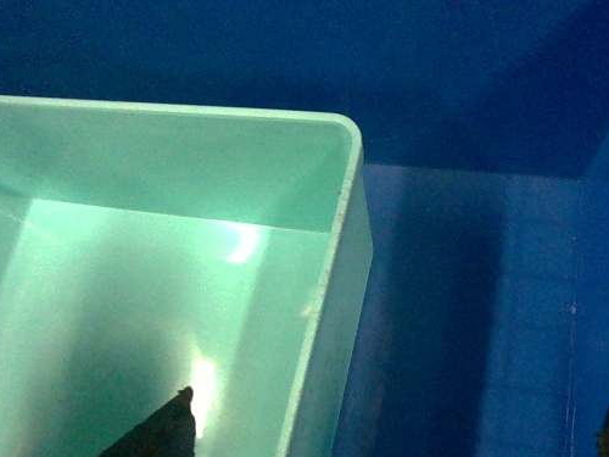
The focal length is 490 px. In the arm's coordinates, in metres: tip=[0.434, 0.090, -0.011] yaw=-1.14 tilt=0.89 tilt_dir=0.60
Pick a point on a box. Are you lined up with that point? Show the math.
Box: at (150, 250)
Where the gripper would land if it went straight down: (431, 451)
Error right in the image ~ -0.166 m
Error up in the image ~ 0.119 m
Image right, in the arm's axes = (cos(yaw), sin(yaw)) = (cos(-1.14), sin(-1.14)) = (0.418, -0.909)
Image up, in the arm's axes = (-sin(yaw), cos(yaw)) = (0.909, 0.418)
Move = error right * image right + error up * image up = -0.166 * (0.418, -0.909) + 0.119 * (0.909, 0.418) = (0.039, 0.201) m
Target = tip + move = (0.434, 0.090) + (0.039, 0.201) = (0.473, 0.291) m
Length of the move = sqrt(0.039**2 + 0.201**2) = 0.205 m
Lined up (within 0.02 m)? 0.205 >= 0.02, so no
